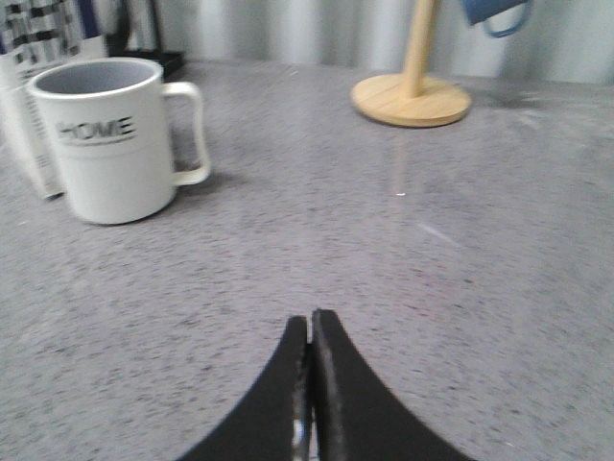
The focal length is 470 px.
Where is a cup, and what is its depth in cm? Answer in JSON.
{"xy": [101, 106], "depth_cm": 27.7}
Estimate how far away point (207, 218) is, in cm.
34.1
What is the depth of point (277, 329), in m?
0.251
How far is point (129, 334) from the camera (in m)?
0.249
